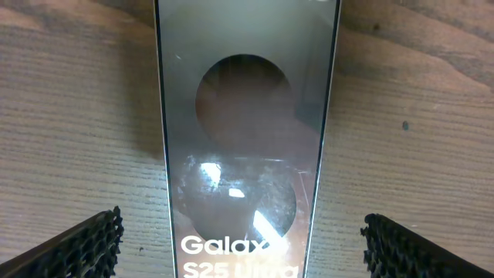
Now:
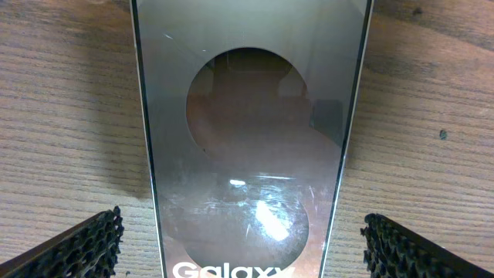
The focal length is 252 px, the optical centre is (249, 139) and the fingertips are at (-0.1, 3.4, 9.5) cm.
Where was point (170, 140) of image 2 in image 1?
[182, 128]
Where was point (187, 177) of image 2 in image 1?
[195, 159]
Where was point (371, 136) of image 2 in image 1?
[346, 127]
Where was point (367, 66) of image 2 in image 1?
[340, 69]
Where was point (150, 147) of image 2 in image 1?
[166, 134]
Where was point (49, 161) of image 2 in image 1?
[81, 148]
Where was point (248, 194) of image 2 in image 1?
[245, 175]
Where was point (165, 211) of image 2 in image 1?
[176, 189]
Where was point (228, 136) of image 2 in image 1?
[228, 125]
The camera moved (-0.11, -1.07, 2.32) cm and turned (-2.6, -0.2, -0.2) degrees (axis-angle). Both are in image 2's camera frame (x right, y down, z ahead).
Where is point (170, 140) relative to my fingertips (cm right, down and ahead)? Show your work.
Match in image 1: (182, 128)
Lens distortion: small
Without the rotation = (182, 128) rotated by (2.6, 0.2, 0.2) degrees = (183, 116)
Shift in y = 116 - 140 = -24 px
Pixels from centre = 116 - 139 = -23 px
Depth = (focal length * move down - pixels from centre * move ahead) / shift = (252 * (-1.07) - (-23) * 2.32) / (-24) = (-269.64 - (-53.36)) / (-24) = -216.28 / (-24) = 9.0 cm
Right of the camera = (x - centre x) * depth / focal length = (170 - 249) * 9.0 / 252 = -2.8 cm
Down from the camera = (y - centre y) * depth / focal length = (140 - 139) * 9.0 / 252 = 0.0 cm
From the fingertips = (right, down, depth) - fingertips = (-2.8, 0.0, 9.0) - (-0.1, 3.4, 9.5) = (-2.7, -3.4, -0.5) cm
Between the fingers? no
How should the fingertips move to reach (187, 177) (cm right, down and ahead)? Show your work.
Match in image 1: (195, 159)
Lens distortion: small
Without the rotation = (195, 159) rotated by (2.6, 0.2, 0.2) degrees = (196, 147)
Shift in y = 147 - 177 = -30 px
Pixels from centre = 147 - 139 = 8 px
Depth = (focal length * move down - pixels from centre * move ahead) / shift = (252 * (-1.07) - 8 * 2.32) / (-30) = (-269.64 - 18.56) / (-30) = -288.2 / (-30) = 9.6 cm
Right of the camera = (x - centre x) * depth / focal length = (187 - 249) * 9.6 / 252 = -2.4 cm
Down from the camera = (y - centre y) * depth / focal length = (177 - 139) * 9.6 / 252 = 1.4 cm
From the fingertips = (right, down, depth) - fingertips = (-2.4, 1.4, 9.6) - (-0.1, 3.4, 9.5) = (-2.3, -2.0, 0.1) cm
Between the fingers? maybe
